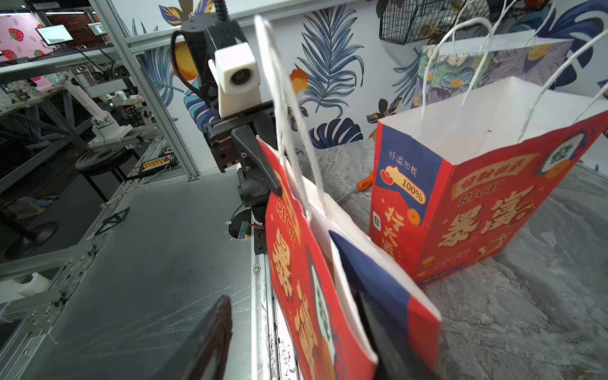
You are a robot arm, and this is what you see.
Does the bag at (471, 162) lie left or right of the jaws? right
how far forward must the claw go to be level with the bag at (471, 162) 13.1 cm
up or down in the picture so the gripper points at the bag at (471, 162) up
